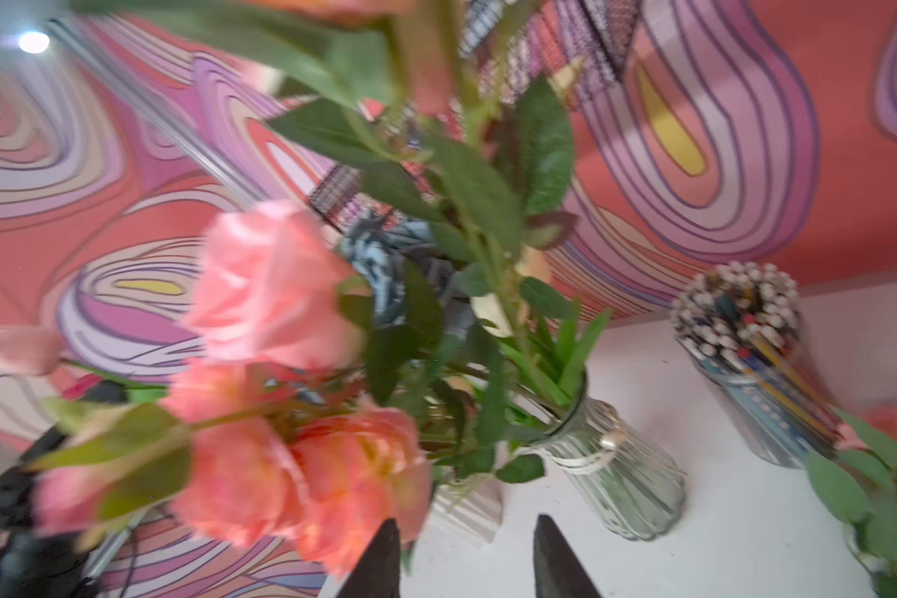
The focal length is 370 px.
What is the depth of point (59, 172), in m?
0.635
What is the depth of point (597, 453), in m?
0.338
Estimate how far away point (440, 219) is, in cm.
16.0
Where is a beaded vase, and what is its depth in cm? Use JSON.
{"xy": [627, 475], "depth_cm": 36.6}
